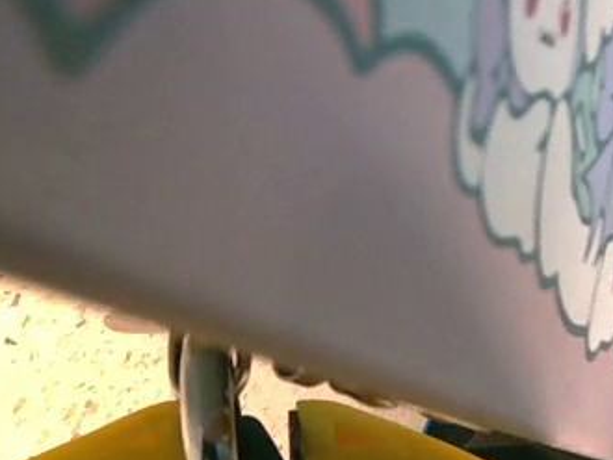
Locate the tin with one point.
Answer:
(212, 4)

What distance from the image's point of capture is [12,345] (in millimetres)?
155

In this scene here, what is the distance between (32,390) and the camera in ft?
0.545

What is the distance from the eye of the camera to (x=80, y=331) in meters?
0.173

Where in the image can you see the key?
(205, 418)

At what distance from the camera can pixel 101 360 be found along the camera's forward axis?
0.609 ft
